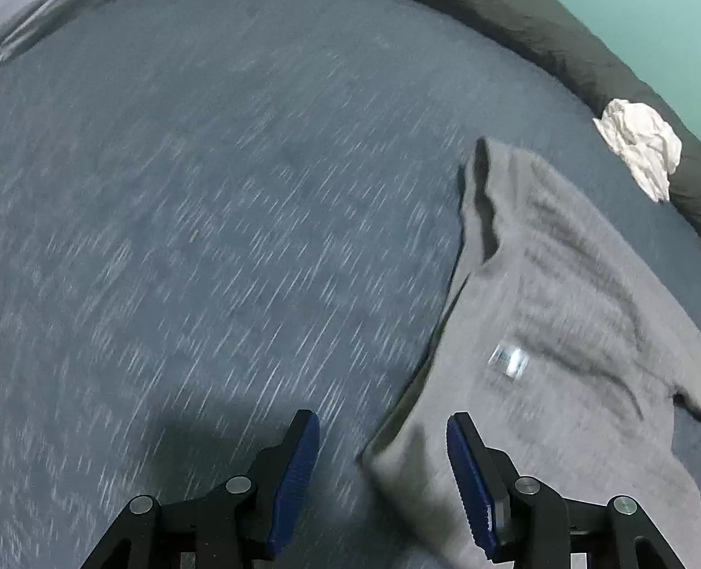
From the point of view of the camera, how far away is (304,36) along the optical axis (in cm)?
33.9

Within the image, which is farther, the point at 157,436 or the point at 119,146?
the point at 119,146

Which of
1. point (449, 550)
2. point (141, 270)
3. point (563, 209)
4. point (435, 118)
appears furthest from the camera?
point (435, 118)

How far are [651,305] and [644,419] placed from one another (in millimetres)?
128

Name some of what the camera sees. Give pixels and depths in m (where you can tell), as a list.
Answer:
- blue bedspread (156, 225): 0.172 m
- small label (508, 361)

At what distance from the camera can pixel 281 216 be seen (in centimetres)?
20.3

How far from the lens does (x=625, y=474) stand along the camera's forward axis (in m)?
0.186

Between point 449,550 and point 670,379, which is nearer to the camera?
point 449,550

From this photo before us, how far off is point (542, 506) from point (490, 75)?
0.604 meters

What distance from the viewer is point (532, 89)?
20.31 inches

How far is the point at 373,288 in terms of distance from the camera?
200mm

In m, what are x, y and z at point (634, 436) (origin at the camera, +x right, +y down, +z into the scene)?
(0.249, 0.128, 0.202)

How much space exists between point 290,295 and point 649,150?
89.7cm

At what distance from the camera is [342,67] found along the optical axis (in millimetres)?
318

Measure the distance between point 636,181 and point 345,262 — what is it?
2.554 ft

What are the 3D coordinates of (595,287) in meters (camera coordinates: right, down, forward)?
(0.205, -0.003, 0.236)

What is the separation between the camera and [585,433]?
0.192 meters

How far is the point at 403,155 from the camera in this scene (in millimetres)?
269
